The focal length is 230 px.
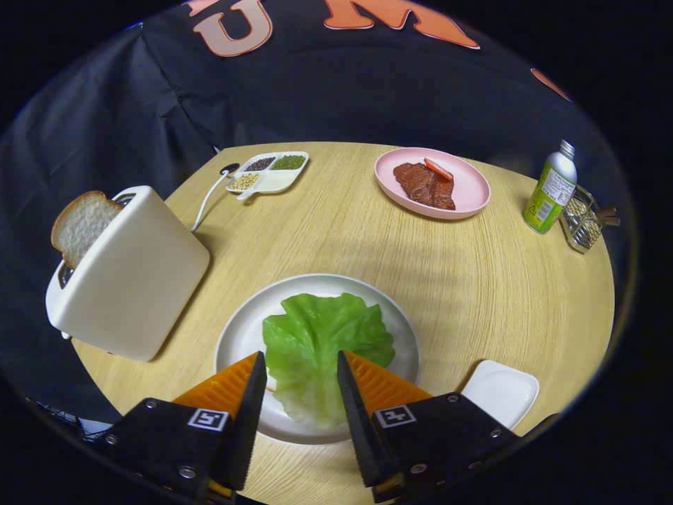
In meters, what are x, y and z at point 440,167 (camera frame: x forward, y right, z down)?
(0.345, 0.185, -0.166)

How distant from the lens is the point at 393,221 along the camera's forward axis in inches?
12.73

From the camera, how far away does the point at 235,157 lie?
0.556 metres

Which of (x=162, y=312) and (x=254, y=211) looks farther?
(x=254, y=211)

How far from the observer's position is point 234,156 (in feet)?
1.864

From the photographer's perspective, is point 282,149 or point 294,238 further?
point 282,149

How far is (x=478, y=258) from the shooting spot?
10.53 inches

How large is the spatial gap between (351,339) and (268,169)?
0.408 meters

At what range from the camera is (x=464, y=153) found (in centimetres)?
47.5

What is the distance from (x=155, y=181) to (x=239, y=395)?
39.97 inches

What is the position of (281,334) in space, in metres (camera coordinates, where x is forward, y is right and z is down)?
(0.190, -0.048, 0.085)

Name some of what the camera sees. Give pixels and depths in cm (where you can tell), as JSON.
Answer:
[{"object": "round white plate", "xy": [238, 337], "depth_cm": 21.1}, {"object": "green lettuce leaf", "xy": [322, 337], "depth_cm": 18.8}, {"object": "pink plate", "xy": [466, 189], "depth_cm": 34.8}, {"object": "small white square tray", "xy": [501, 391]}, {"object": "green bottle", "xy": [550, 189]}, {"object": "wire holder", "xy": [582, 221]}]

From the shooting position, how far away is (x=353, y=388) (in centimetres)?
9.4

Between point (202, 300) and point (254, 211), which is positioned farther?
point (254, 211)

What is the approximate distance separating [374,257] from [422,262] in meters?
0.061

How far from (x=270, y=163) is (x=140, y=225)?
35.7 cm

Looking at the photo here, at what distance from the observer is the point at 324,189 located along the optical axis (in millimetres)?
392

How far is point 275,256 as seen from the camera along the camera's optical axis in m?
0.307
